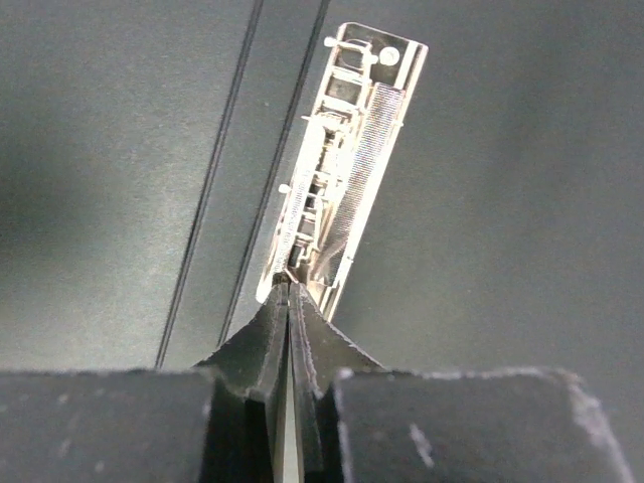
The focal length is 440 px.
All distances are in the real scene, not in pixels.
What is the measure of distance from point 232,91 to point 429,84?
65 mm

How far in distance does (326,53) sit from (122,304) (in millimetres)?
114

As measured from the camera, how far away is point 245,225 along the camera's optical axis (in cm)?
15.3

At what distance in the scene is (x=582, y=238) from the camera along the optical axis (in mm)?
161

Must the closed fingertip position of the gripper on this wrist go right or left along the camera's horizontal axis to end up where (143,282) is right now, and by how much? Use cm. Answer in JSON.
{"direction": "left", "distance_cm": 5.4}

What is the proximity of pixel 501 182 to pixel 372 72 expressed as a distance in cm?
5.8

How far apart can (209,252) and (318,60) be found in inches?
2.96

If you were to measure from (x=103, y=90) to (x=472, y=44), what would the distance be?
0.403ft

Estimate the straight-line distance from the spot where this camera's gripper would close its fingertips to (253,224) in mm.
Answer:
27

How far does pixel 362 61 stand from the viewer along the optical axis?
0.141 meters

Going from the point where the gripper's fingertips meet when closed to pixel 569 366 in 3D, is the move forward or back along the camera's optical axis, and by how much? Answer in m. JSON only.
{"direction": "forward", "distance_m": 0.022}

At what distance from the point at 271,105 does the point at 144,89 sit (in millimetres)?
43

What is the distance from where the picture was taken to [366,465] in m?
0.030

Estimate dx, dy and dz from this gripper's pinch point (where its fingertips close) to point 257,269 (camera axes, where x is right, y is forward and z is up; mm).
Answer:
(-13, 7, 8)

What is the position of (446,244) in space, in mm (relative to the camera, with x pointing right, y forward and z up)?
(44, 158, -1)

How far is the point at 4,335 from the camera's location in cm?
15.6

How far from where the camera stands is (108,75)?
5.50 inches

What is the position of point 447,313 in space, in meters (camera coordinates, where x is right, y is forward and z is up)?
(0.046, 0.164, -0.027)

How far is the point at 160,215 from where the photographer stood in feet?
0.493

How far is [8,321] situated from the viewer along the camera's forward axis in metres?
0.155

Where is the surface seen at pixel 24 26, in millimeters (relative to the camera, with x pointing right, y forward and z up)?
(-97, 135, 70)

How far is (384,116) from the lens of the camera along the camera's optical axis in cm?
14.2
